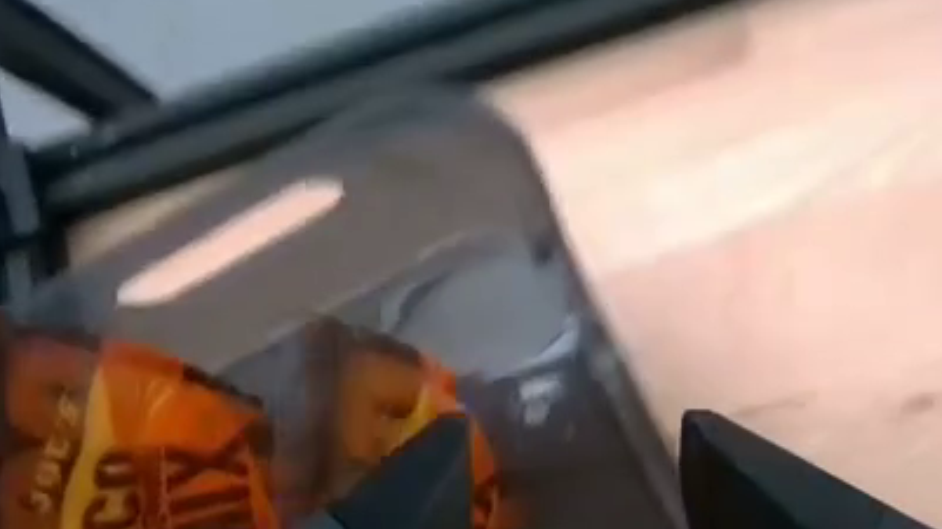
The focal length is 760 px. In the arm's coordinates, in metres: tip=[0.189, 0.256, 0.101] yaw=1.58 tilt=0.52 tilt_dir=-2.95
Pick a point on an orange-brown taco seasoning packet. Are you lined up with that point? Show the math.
Orange-brown taco seasoning packet: pixel (113, 506)
Where the gripper would land: (577, 452)
Gap right in the image ≈ -0.087 m
Gap up in the image ≈ -0.010 m
Image right, in the arm's axes = (cos(yaw), sin(yaw)) = (cos(1.58), sin(1.58)) = (-0.009, 1.000)
Image up, in the arm's axes = (-sin(yaw), cos(yaw)) = (-1.000, -0.009)
Move = gap right × image right + gap up × image up = -0.087 × (-0.009, 1.000) + (-0.010) × (-1.000, -0.009) = (0.011, -0.087) m
New position = tip + move = (0.189, 0.256) + (0.011, -0.087) = (0.200, 0.169) m
Distance to move = √(0.011² + (-0.087)²) = 0.088 m
Lined up (within 0.02 m)? 0.088 ≥ 0.02, so no
